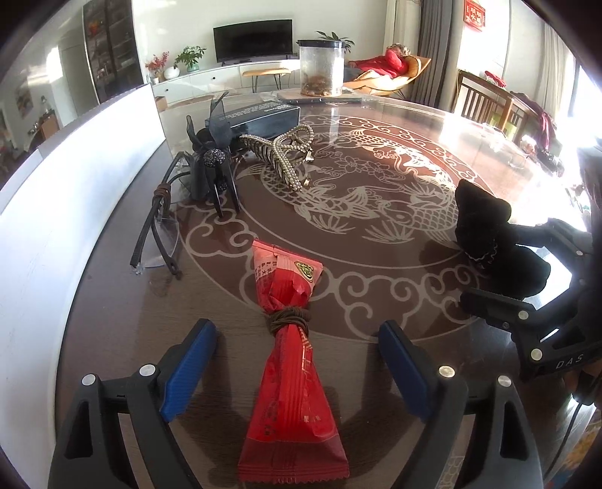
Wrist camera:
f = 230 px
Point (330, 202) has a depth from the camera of 0.18m.
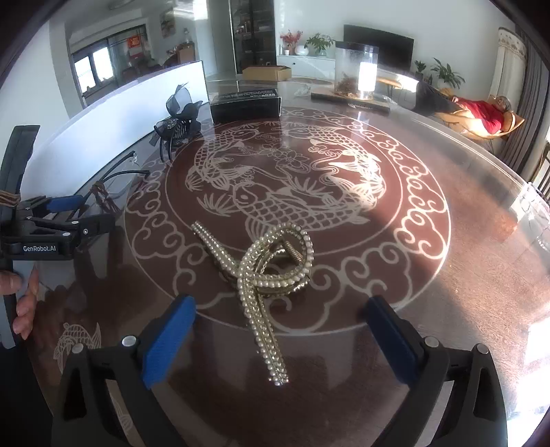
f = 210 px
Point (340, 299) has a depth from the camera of 0.12m.
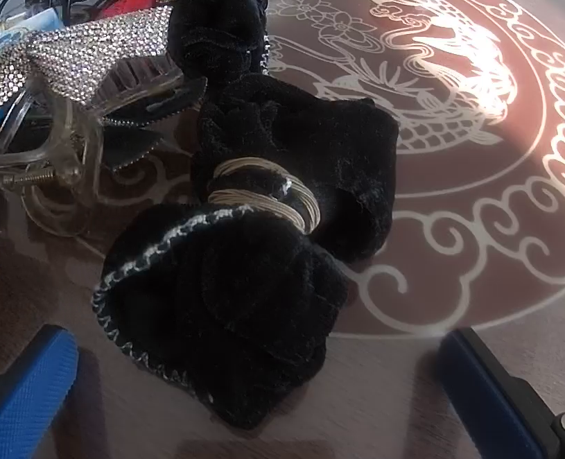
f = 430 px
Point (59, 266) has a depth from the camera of 0.13m.
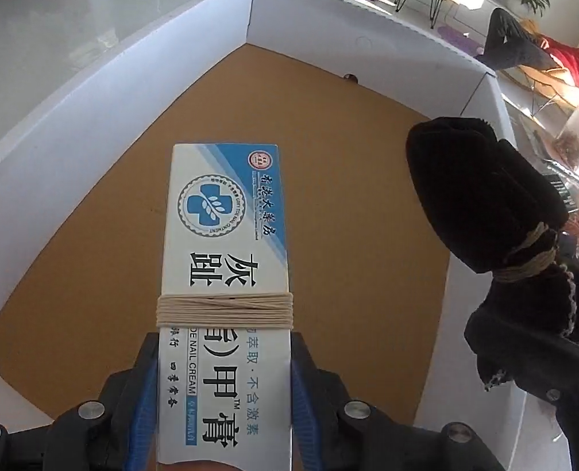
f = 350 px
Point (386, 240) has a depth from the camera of 0.28m.
